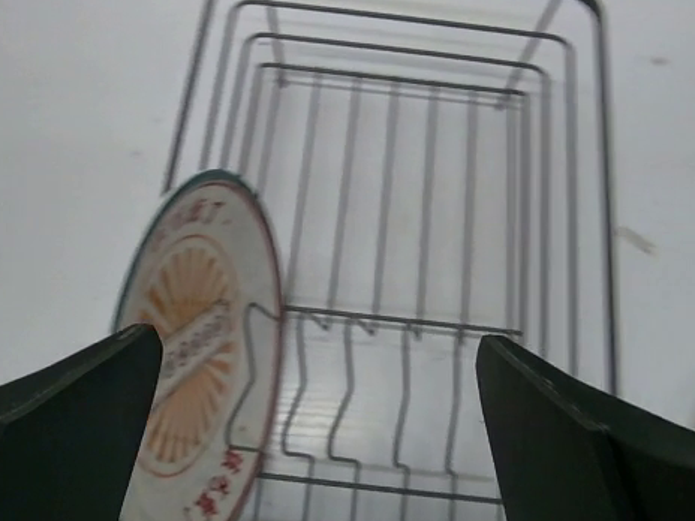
**The surface at <424, 327> — depth, in metres? Return JSON.**
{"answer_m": 0.420}

**Under 0.8 meters from the camera, the surface at <258, 33>? Return JSON.**
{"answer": true}

**Between the surface at <36, 479> and the surface at <66, 211>, what's closest to the camera? Return JSON.**
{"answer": "surface at <36, 479>"}

**Which is nearer in depth, the surface at <692, 93> or the surface at <420, 508>? Return JSON.**
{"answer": "surface at <420, 508>"}

